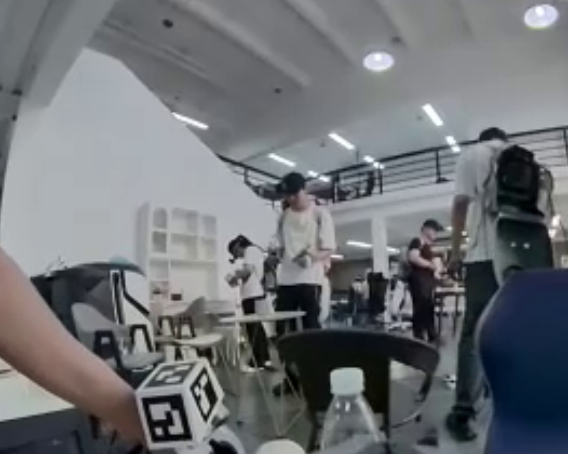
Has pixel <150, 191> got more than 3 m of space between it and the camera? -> yes
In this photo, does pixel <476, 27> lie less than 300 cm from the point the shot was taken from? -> no
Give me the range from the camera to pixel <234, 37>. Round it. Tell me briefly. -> In this image, the depth of pixel <234, 37> is roughly 663 cm.
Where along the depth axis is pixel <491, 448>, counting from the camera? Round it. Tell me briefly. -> The z-distance from the camera to pixel <491, 448> is 49 cm.
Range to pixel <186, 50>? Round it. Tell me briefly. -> Pixel <186, 50> has a depth from the camera of 716 cm.
